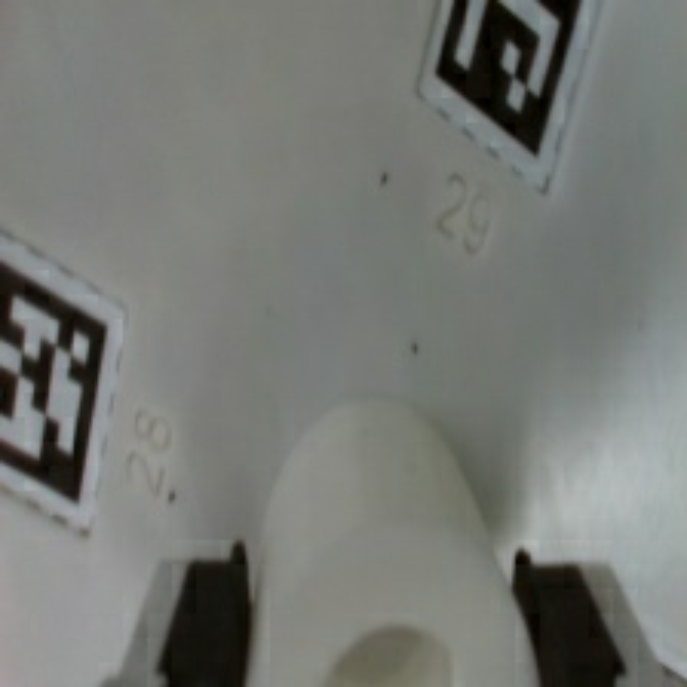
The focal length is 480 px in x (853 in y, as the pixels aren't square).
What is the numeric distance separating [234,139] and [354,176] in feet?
0.071

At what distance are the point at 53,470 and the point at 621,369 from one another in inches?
4.34

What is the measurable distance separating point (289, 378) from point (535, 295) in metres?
0.048

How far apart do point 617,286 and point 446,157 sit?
1.42 inches

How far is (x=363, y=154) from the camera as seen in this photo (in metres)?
0.088

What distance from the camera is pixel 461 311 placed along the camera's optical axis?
92 millimetres

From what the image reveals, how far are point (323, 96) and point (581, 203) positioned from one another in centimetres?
4.9

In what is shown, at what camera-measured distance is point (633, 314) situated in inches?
3.67

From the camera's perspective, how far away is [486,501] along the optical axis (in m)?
0.098

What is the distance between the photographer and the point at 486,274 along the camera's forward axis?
0.091 m

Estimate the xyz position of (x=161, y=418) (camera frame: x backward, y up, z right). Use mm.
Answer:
(-94, -9, -36)

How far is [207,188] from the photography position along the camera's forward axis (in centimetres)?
8.8

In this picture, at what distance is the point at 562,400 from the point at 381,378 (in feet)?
0.117

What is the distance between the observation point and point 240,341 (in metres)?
0.092

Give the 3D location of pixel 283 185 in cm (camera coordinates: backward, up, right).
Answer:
(-8.8, 1.6, -1.2)

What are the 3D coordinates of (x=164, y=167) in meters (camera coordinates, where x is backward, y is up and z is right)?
(-0.087, 0.017, -0.033)

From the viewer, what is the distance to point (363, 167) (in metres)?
0.088

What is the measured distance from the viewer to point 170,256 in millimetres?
89
